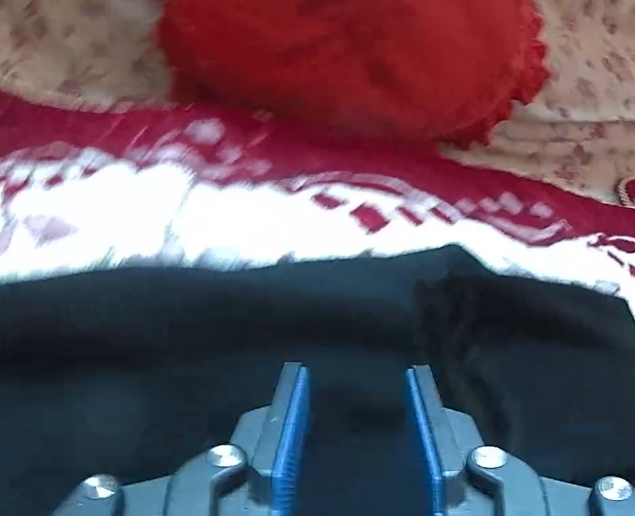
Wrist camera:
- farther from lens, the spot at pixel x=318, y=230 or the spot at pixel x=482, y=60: The spot at pixel x=482, y=60
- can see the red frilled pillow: Yes
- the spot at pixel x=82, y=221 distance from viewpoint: 22.4 cm
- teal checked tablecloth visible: No
